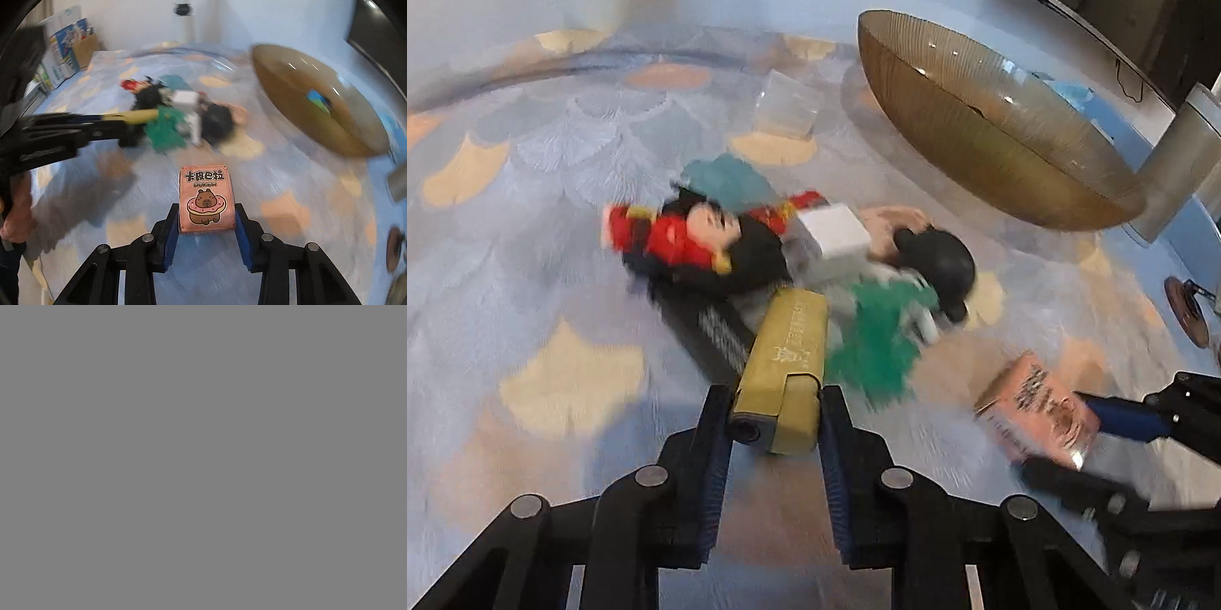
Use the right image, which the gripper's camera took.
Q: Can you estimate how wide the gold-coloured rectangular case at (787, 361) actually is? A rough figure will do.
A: Approximately 23 mm.
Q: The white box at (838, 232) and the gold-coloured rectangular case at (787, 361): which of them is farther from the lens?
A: The white box.
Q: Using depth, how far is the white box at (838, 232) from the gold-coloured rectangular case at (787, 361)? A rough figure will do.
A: Approximately 74 mm.
